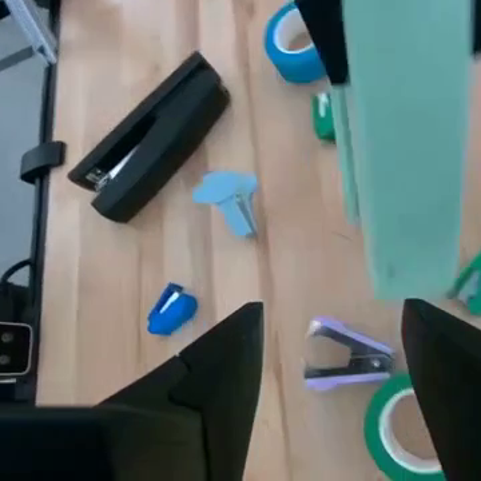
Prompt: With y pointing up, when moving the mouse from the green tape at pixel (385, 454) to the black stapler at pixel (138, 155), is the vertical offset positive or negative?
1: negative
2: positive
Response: 2: positive

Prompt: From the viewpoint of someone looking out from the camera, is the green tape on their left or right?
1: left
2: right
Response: 2: right

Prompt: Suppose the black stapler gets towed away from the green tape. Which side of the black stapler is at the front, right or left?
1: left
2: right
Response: 1: left

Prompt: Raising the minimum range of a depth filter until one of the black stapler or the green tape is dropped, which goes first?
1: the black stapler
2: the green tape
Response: 2: the green tape

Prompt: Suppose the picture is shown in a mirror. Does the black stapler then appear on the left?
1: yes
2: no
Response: 2: no

